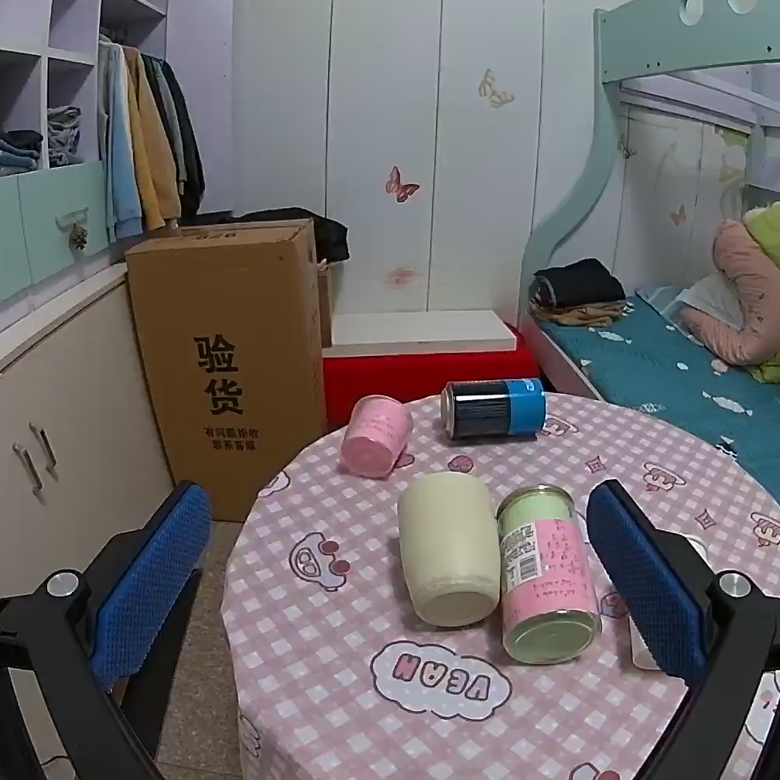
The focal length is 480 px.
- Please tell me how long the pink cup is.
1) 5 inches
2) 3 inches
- 2
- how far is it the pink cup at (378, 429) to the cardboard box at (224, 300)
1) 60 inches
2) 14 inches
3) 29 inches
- 3
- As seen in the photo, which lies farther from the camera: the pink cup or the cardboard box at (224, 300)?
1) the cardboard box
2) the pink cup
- 1
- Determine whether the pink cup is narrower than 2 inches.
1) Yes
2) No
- 2
